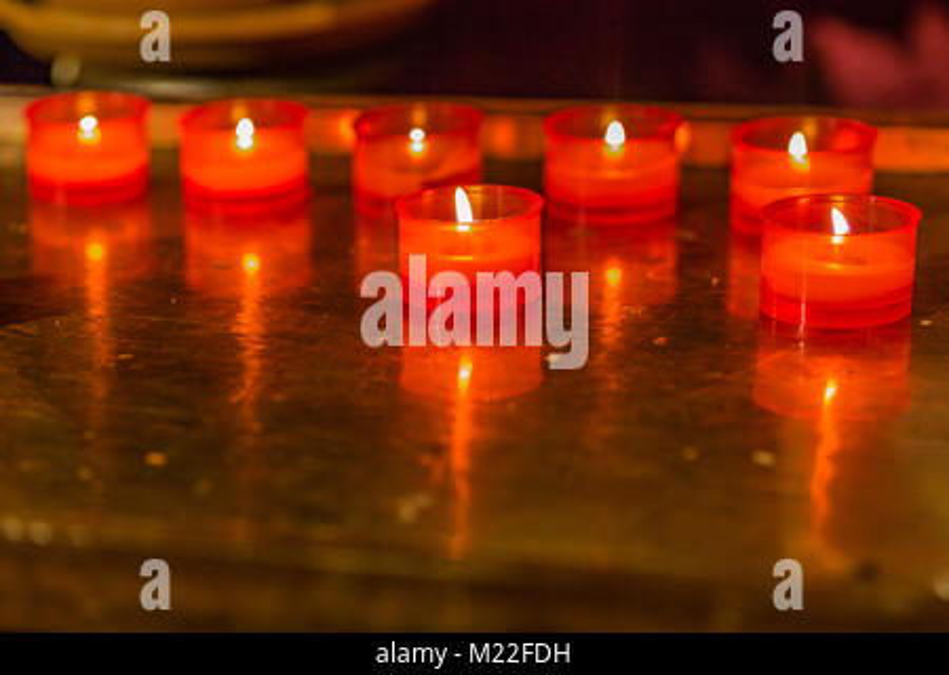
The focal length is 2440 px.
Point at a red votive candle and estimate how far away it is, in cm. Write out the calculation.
Position in the image: (838, 260)
Endpoints: (762, 266), (914, 254)
Size in pixels = sqrt((914 - 762)^2 + (266 - 254)^2) = 152 px
Real size ≈ 5.4 cm
Depth = focal length * real size / size in pixels = 2440 * 5.4 / 152 = 86.7 cm
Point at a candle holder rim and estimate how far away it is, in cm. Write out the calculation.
Position in the image: (840, 199)
Endpoints: (762, 211), (920, 211)
Size in pixels = 920 - 762 = 158 px
Real size ≈ 5.7 cm
Depth = focal length * real size / size in pixels = 2440 * 5.7 / 158 = 88.0 cm
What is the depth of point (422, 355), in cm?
84.5
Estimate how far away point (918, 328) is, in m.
0.857
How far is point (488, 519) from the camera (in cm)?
73.3
